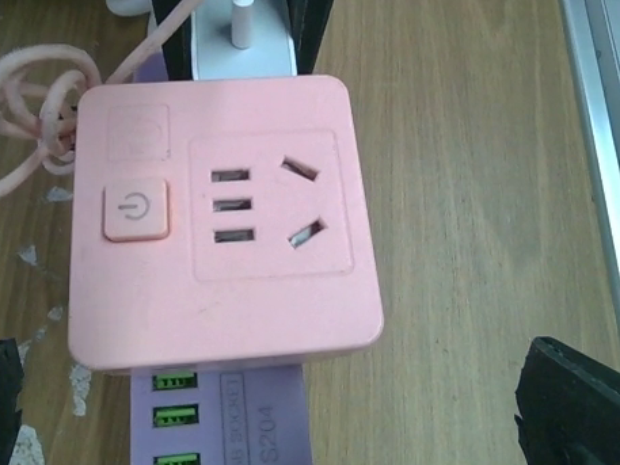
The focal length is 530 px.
To move toward the socket seen at 225,220, should the gripper go up or down in the image?
A. up
B. down
A. up
Take the purple USB strip seen at 231,435 as the reference point: in the frame, is the plug seen at 244,35 up or down from it?
A. up
B. down
A. up
